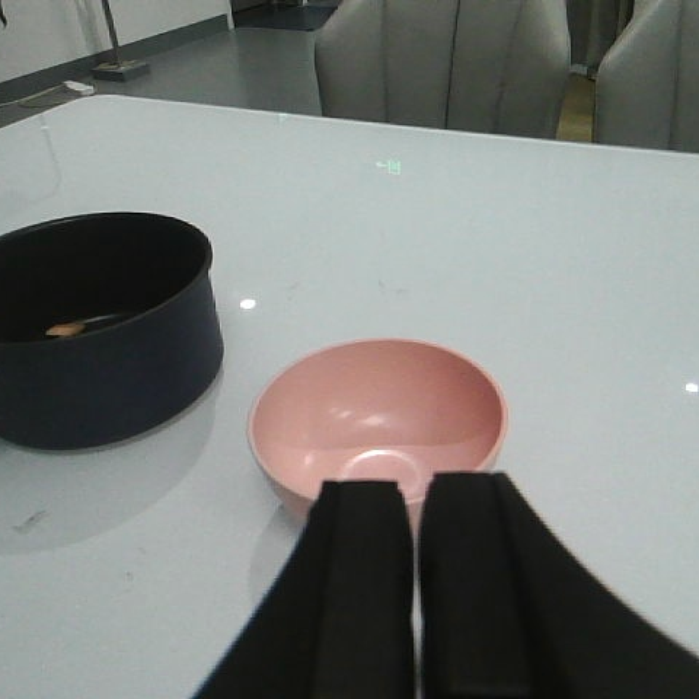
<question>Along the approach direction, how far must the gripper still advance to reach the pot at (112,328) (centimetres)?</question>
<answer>27.1</answer>
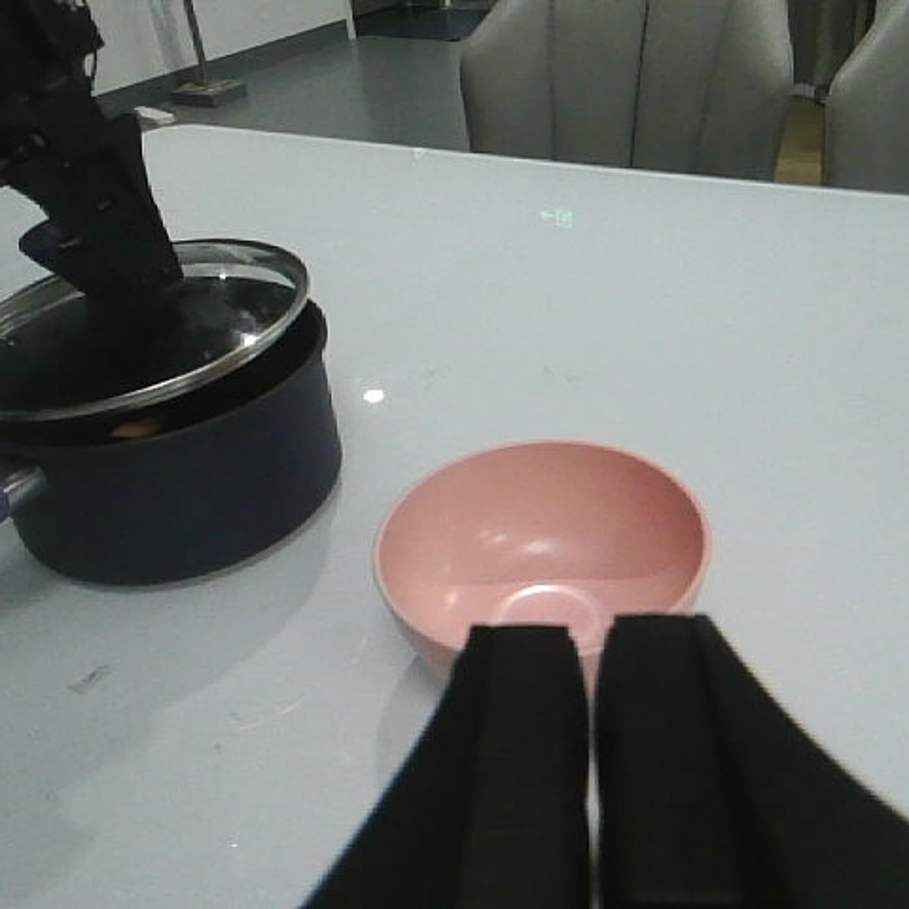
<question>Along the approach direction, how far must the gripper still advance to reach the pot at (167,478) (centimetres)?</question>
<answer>27.0</answer>
